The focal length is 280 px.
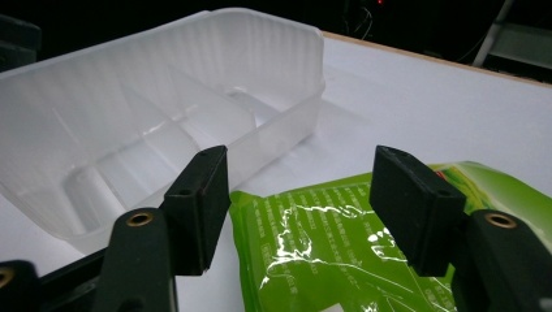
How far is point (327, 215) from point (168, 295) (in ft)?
0.43

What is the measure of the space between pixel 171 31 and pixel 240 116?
0.11m

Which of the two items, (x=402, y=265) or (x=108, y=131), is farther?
(x=108, y=131)

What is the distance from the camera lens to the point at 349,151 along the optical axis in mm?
263

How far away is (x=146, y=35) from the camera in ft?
0.79

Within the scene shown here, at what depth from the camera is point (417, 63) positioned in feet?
1.27

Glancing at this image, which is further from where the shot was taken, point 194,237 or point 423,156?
point 423,156

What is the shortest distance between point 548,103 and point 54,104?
0.48 meters

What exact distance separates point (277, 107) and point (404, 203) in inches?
9.52

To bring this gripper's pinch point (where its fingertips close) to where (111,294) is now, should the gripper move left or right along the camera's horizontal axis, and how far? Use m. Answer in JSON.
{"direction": "left", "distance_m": 0.037}

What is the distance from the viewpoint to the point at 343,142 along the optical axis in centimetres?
27.2

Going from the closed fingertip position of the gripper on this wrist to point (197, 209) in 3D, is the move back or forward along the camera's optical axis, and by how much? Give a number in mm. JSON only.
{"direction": "back", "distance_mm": 43}

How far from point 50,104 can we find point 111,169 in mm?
70

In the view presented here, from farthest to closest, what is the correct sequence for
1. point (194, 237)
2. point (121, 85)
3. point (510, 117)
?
point (510, 117) → point (121, 85) → point (194, 237)

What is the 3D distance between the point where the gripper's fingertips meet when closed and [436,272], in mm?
56

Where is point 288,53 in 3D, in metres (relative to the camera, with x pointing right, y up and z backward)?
(0.012, 0.098, -0.271)

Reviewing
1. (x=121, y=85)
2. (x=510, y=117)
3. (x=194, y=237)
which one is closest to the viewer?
(x=194, y=237)

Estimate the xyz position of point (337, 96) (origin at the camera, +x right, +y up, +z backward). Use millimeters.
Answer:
(73, 69, -331)

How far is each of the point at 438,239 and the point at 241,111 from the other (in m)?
0.18

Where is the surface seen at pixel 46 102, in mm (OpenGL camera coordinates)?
(-166, 39, -203)

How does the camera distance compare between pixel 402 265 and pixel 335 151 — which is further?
pixel 335 151

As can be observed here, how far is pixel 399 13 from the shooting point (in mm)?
1590

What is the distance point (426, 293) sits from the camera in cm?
13.7

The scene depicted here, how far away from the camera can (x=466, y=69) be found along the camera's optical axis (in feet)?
1.21

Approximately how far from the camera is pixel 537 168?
24.2 cm

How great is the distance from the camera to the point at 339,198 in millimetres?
179

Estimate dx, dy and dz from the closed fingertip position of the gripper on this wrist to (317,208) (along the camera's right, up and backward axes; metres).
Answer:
(0.017, -0.026, -0.061)
